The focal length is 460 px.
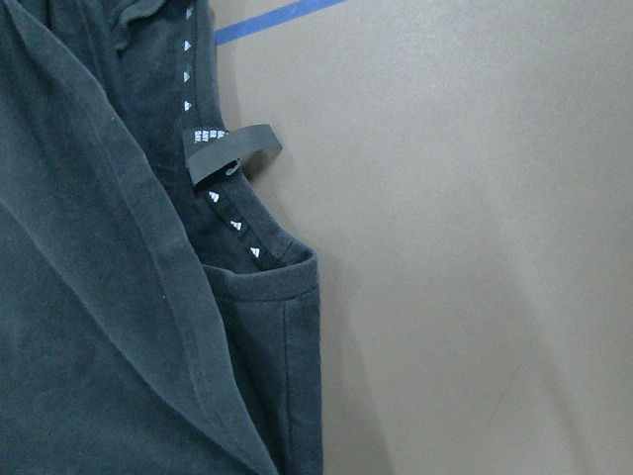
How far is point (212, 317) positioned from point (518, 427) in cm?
15.3

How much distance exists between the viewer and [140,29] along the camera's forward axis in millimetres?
277

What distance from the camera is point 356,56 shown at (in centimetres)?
25.7

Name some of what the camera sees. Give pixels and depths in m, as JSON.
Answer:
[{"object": "small loop label", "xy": [228, 150], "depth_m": 0.242}]

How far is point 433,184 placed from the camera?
0.238 meters

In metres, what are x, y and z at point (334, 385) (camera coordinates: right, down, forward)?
(0.009, 0.076, 0.231)

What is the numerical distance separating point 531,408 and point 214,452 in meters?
0.152

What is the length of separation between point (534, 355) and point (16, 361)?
0.888 ft

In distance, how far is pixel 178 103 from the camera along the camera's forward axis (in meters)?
0.266

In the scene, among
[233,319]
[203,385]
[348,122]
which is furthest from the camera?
[348,122]

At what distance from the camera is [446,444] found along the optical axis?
21.8 centimetres

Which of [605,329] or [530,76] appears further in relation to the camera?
[530,76]

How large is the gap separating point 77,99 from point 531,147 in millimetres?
245

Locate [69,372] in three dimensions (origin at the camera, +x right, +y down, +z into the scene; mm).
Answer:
(-132, 73, 243)

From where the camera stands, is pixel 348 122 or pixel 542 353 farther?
pixel 348 122

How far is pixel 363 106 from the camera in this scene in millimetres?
252

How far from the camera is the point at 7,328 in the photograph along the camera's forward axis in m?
0.254

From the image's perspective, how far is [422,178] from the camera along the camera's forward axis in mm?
240
